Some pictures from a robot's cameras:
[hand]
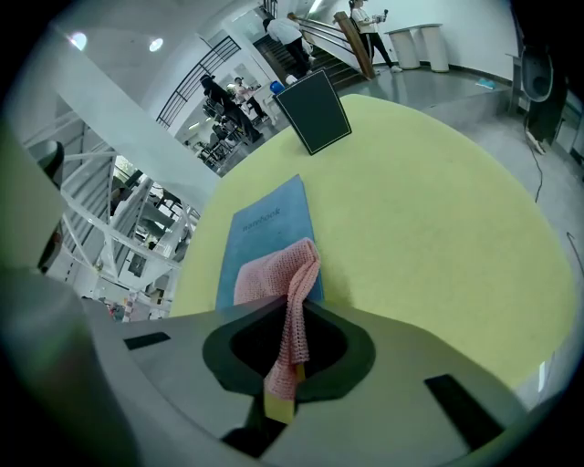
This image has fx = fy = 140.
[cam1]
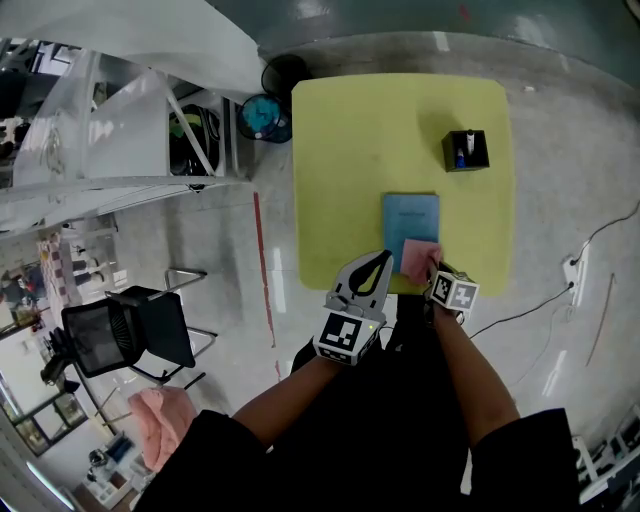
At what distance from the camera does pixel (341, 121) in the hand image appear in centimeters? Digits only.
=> 18.3
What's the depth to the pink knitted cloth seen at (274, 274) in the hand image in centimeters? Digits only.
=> 11.8
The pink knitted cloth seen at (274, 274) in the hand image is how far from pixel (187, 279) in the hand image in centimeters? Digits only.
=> 29.2
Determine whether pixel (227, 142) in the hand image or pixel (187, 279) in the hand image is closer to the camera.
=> pixel (187, 279) in the hand image
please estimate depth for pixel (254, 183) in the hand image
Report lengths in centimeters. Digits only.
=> 30.3
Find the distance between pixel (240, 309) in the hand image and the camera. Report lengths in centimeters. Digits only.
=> 7.4
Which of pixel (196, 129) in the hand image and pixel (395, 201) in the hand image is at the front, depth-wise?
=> pixel (395, 201) in the hand image
